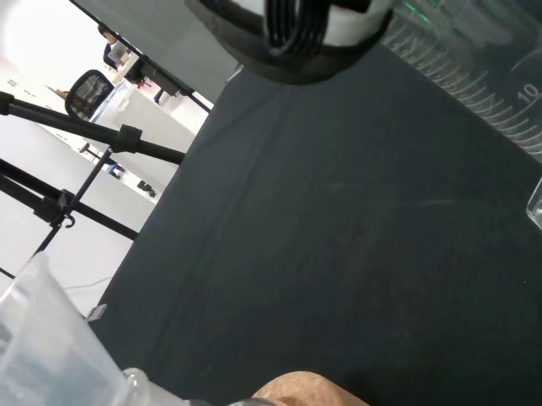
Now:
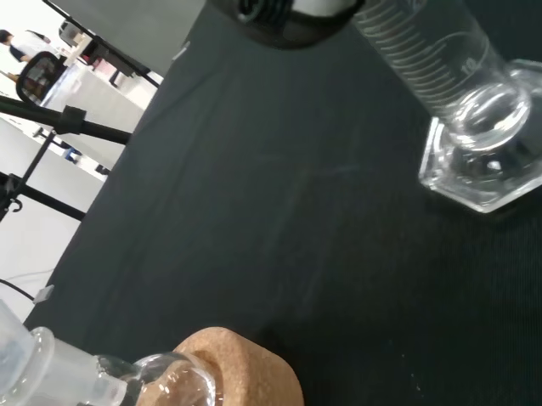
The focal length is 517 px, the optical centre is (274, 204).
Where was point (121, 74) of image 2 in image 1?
[164, 93]
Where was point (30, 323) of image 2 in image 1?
hidden
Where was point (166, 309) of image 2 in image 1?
[232, 340]
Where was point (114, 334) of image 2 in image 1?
[174, 361]
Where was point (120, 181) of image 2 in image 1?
[174, 200]
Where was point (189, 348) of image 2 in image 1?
[276, 393]
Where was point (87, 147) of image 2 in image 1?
[131, 163]
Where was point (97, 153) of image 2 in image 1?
[140, 169]
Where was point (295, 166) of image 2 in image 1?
[376, 195]
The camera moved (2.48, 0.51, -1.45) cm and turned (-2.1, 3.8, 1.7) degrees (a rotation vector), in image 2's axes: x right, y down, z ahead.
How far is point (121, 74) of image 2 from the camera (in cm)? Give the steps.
Match in image 1: (164, 93)
Lens distortion: small
With the camera's turn undone = (164, 93) rotated by (2.1, -3.8, -1.7) degrees = (123, 75)
Shift in x = 123 - 121 = 2 px, too small to triangulate
Estimated depth ≈ 615.1 cm
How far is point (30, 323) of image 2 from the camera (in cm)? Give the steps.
Match in image 1: hidden, so can't triangulate
Estimated depth ≈ 58.0 cm
